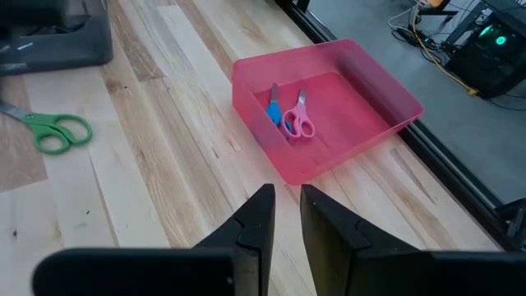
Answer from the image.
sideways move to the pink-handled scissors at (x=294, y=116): Right 4 centimetres
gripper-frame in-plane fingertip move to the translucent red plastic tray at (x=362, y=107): Right 17 centimetres; down 4 centimetres
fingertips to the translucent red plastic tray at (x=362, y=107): 42 centimetres
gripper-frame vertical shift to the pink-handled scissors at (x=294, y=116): Down 4 centimetres
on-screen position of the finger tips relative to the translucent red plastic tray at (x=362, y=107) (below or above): Below
